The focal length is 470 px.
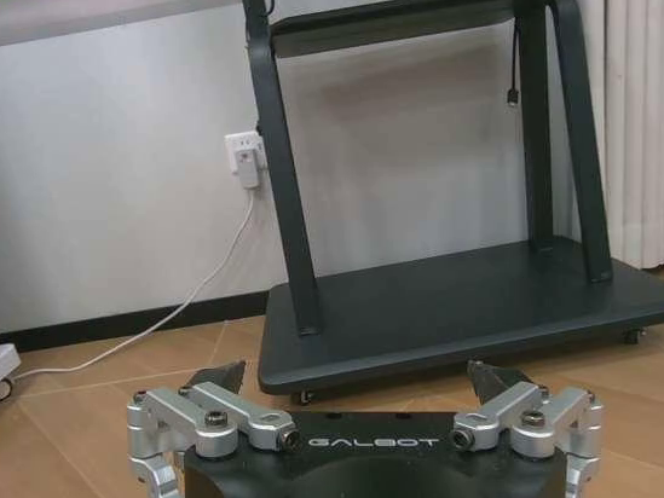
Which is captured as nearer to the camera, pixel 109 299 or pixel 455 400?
pixel 455 400

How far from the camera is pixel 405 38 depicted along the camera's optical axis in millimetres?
946

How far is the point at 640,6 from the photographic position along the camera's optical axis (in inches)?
34.17

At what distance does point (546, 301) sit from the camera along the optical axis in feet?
2.608

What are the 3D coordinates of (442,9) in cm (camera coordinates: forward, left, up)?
(74.4, -17.2, 37.5)

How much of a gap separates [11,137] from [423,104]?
912 millimetres

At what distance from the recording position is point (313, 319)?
81.3 centimetres

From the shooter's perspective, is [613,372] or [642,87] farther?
[642,87]

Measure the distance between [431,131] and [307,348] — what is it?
58.3 centimetres

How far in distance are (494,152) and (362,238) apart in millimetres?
360

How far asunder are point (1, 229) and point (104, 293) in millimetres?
270

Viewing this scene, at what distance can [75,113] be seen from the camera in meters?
1.035

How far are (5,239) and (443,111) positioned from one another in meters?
1.054

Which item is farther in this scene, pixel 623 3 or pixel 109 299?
pixel 109 299

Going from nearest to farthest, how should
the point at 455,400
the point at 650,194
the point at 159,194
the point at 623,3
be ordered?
1. the point at 455,400
2. the point at 623,3
3. the point at 650,194
4. the point at 159,194

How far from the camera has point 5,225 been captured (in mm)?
1096

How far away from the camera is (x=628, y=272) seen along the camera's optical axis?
841 mm

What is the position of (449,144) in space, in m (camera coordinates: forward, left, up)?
(1.076, -0.265, 0.237)

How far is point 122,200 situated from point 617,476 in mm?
1052

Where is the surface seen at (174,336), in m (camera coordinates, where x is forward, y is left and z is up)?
(1.124, 0.375, -0.209)

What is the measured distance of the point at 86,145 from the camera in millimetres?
1054

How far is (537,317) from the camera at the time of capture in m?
0.745

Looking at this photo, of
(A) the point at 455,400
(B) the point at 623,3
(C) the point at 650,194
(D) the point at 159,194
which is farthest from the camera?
(D) the point at 159,194
